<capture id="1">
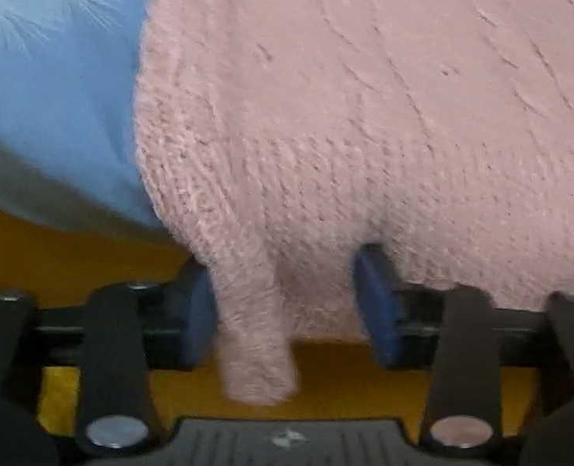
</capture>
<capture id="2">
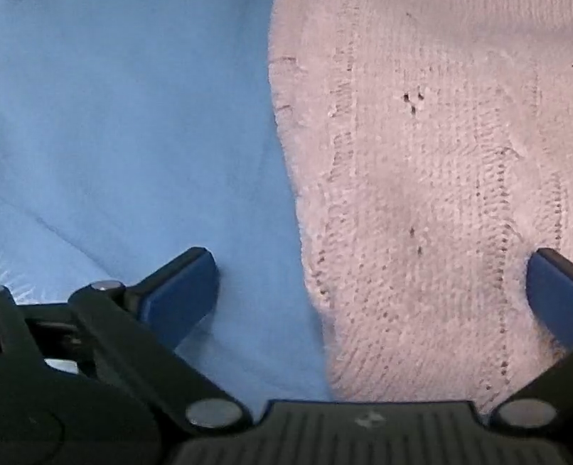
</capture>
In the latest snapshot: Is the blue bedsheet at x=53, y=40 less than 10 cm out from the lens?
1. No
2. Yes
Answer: 1
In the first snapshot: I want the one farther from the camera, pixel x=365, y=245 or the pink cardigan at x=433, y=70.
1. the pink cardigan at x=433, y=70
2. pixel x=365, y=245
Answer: 1
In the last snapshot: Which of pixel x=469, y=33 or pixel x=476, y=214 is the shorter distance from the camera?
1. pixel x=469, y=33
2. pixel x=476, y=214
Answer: 2
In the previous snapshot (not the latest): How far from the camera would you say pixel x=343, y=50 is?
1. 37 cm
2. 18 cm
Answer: 2
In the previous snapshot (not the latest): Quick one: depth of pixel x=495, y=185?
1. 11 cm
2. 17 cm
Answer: 2
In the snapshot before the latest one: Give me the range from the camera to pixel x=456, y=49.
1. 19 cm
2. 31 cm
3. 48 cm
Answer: 1
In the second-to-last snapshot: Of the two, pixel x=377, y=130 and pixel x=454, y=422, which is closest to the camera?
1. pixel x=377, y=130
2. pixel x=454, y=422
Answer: 2
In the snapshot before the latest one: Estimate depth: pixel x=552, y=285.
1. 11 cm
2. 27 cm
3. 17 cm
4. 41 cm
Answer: 3
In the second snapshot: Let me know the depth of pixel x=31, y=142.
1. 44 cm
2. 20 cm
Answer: 2
